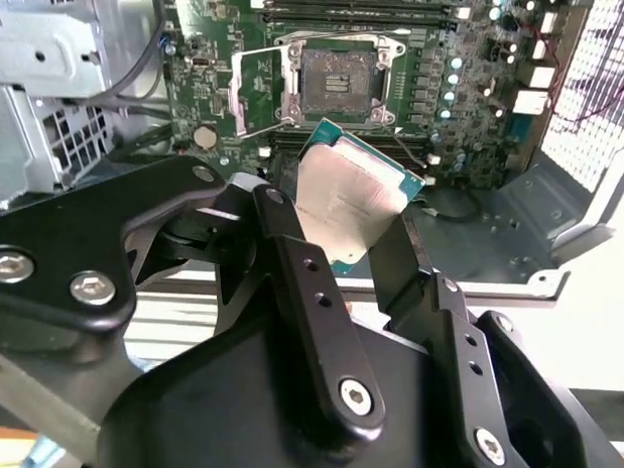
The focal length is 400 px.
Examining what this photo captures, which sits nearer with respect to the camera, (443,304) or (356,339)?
(356,339)

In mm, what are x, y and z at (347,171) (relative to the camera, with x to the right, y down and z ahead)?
(12, -22, 139)

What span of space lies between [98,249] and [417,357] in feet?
0.223

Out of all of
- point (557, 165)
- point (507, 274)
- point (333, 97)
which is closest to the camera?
point (507, 274)

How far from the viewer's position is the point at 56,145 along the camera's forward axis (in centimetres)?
29.2

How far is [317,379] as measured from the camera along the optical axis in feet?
0.204

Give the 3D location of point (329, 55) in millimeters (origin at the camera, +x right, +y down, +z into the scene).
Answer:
(14, -140, 312)

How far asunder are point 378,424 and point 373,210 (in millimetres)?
94

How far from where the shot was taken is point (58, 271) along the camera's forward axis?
0.205 feet

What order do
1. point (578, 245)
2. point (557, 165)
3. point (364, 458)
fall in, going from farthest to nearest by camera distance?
point (557, 165)
point (578, 245)
point (364, 458)

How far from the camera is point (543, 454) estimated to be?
0.085 metres

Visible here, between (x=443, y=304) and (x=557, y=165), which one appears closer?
(x=443, y=304)

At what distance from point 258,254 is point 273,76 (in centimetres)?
26.5

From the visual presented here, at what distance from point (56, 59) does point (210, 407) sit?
10.66 inches

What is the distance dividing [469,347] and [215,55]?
0.305 metres

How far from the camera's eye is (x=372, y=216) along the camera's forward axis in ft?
0.481

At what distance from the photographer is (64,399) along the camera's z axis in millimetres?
57

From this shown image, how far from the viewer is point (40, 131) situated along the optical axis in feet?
0.900

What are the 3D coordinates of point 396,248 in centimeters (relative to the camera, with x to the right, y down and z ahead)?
(3.0, 0.5, 14.0)

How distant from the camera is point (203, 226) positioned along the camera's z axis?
10.4 cm

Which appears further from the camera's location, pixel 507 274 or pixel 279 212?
pixel 507 274

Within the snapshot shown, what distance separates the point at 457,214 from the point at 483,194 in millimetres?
46

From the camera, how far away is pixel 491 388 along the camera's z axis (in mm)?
81
